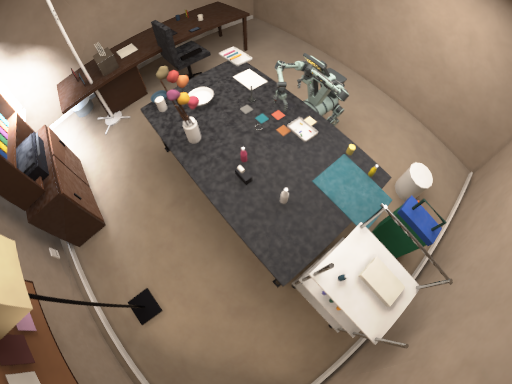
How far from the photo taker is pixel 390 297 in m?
1.197

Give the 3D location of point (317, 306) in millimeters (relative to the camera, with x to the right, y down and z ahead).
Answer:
(529, 984, 1901)

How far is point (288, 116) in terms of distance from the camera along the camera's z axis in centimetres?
209.3

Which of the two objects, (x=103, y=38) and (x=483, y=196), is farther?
(x=103, y=38)

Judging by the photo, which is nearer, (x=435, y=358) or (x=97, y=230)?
(x=435, y=358)

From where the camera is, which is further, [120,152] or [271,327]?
[120,152]

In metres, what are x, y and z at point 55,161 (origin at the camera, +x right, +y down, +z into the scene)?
(-2.016, -0.307, 1.869)

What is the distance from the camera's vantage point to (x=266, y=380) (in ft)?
5.823

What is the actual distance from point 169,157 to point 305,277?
210.6 centimetres

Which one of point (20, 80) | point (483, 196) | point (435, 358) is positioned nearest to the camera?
point (435, 358)

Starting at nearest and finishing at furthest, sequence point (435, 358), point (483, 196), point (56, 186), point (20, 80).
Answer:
point (435, 358) → point (56, 186) → point (483, 196) → point (20, 80)

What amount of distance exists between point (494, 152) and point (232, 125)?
3472 millimetres

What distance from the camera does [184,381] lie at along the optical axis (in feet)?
5.750

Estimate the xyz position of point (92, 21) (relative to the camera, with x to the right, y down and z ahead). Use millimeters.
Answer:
(-2455, -2561, 2454)

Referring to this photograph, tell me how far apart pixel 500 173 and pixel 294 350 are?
9.579 ft

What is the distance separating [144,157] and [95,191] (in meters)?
0.780

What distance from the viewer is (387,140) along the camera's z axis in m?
2.909

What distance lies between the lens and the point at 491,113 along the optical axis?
1963 millimetres

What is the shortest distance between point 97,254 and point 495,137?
16.887 ft

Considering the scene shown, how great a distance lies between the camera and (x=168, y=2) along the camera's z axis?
3062 mm

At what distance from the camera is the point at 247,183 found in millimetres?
1784

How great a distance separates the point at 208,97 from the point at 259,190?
3.602 feet

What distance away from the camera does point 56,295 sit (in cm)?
163.9
